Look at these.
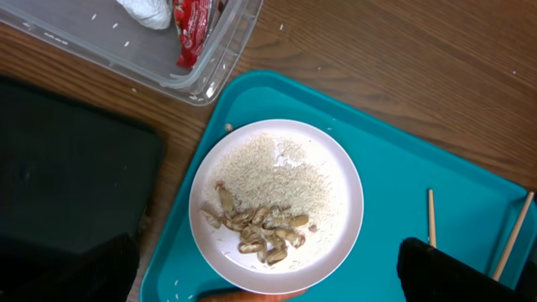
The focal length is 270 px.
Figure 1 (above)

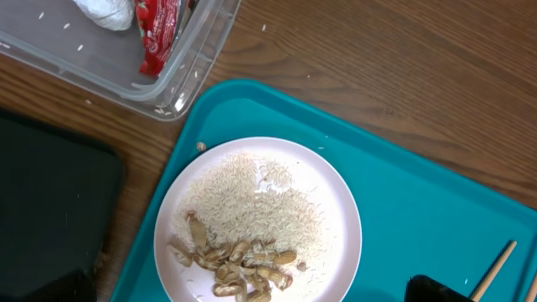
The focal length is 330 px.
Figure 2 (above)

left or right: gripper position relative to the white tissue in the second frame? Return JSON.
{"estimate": "right"}
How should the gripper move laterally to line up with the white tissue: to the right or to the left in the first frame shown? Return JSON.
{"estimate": "left"}
